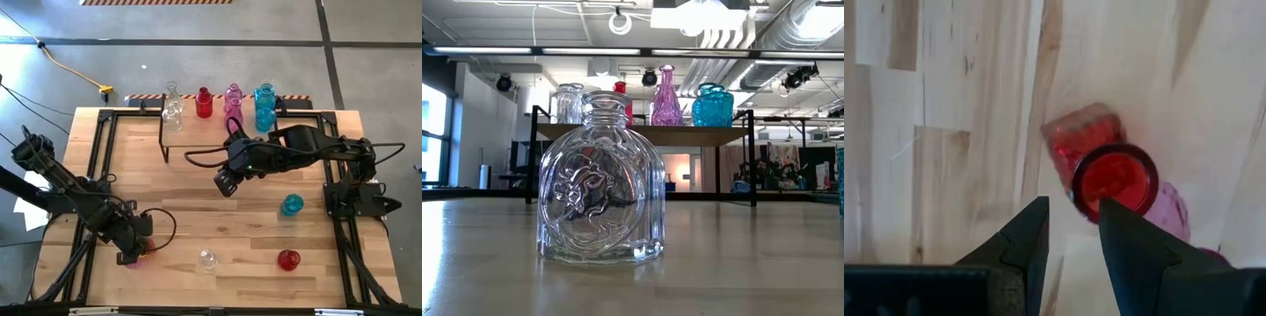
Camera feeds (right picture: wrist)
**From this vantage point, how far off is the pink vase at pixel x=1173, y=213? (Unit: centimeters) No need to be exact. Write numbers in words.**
twenty-four centimetres

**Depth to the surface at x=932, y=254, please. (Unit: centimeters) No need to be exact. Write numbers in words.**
twenty-four centimetres

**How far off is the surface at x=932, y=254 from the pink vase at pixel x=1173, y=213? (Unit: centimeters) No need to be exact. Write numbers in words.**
twenty-one centimetres

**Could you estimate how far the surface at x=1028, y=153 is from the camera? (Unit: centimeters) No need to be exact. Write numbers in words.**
twenty-three centimetres

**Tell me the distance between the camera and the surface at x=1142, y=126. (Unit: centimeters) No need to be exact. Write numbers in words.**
twenty-two centimetres

